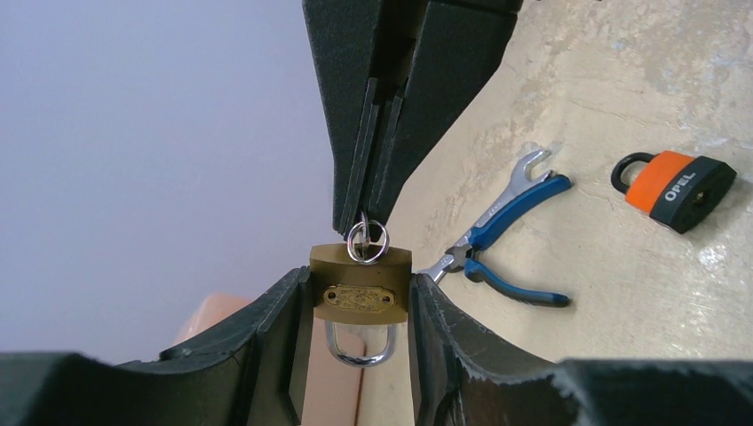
[INFO] the orange-and-black padlock seen at (678,188) estimated length: 0.07 meters
[INFO] the orange-and-black padlock seen at (678,188) est. width: 0.04 meters
[INFO] estimated 3D distance, the orange-and-black padlock seen at (678,188) to the brass-gold padlock seen at (359,290): 0.21 meters
[INFO] camera proximity the brass-gold padlock seen at (359,290) vs the orange-and-black padlock seen at (678,188): the brass-gold padlock
